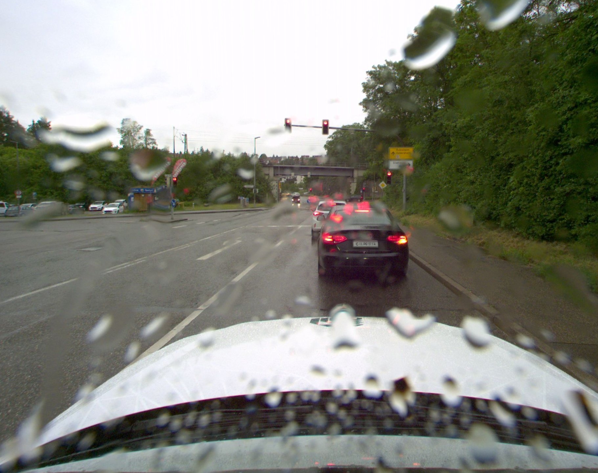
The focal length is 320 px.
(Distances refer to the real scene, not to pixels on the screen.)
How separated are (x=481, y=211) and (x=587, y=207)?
4385mm

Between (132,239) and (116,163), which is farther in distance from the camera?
(116,163)

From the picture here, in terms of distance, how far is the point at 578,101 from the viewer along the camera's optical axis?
5494 mm

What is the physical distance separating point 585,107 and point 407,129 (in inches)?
1026

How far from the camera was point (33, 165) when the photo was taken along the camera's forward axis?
2618 inches

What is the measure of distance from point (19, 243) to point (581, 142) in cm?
1865

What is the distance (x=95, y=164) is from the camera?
187ft

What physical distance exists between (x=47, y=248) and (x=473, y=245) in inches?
550

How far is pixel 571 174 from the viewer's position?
20.6ft

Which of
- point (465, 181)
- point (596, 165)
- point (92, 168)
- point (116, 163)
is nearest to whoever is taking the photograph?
point (596, 165)

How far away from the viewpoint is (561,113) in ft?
21.6

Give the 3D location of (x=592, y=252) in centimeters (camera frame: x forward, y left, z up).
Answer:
(599, -601, -34)

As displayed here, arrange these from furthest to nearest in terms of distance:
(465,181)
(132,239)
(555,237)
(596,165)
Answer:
(132,239) > (465,181) > (555,237) > (596,165)

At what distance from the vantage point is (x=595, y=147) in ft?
17.9

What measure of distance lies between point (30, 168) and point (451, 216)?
3090 inches

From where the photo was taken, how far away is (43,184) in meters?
61.0

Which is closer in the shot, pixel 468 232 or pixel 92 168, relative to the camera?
pixel 468 232

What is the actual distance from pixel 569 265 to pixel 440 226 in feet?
26.0

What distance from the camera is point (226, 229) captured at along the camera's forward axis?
16744 millimetres

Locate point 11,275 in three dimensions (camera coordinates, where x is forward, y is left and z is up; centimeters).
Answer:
(743, 589, -72)

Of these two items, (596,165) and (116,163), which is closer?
(596,165)

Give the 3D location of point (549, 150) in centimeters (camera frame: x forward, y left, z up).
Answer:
(684, -601, 201)

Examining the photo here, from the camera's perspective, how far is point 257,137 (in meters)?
45.0
